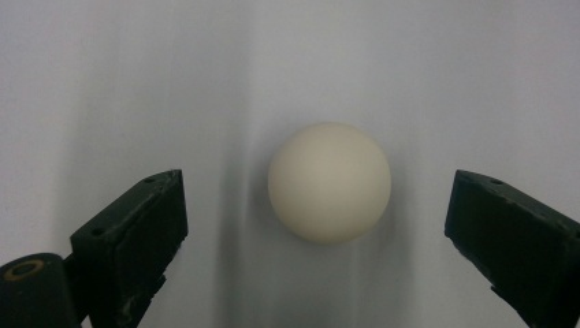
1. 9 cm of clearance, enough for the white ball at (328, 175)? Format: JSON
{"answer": true}
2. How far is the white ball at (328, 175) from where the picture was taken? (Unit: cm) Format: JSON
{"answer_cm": 8.7}
